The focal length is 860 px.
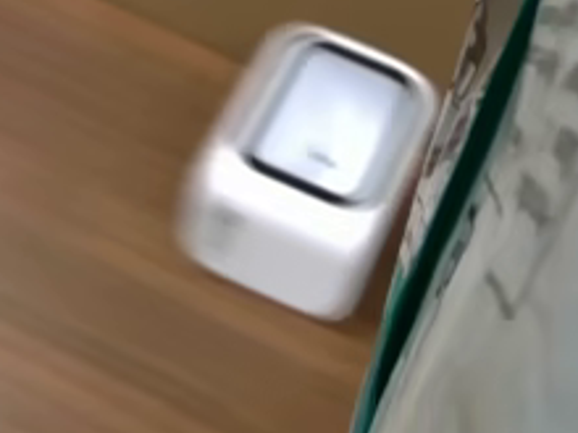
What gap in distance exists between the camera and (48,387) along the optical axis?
0.401m

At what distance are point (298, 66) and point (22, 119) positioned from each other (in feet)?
0.551

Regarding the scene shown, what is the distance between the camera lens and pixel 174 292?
17.40 inches

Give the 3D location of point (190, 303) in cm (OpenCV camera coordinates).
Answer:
(-4.8, 4.3, 43.8)

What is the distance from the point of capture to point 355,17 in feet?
1.622

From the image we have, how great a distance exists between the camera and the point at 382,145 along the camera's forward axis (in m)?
0.424

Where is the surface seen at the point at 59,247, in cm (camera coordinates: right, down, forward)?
(-11.5, 1.6, 44.9)

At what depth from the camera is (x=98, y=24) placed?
563 millimetres

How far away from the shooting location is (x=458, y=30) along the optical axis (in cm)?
46.7

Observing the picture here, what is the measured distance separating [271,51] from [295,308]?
134mm

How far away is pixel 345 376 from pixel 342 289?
1.70 inches

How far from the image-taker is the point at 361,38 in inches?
19.83

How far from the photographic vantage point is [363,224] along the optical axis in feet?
1.337

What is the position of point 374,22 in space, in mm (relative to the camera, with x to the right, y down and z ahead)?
(51, -113, 491)

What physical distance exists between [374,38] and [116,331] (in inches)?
8.72

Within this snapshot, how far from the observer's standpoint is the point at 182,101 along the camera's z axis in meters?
0.531
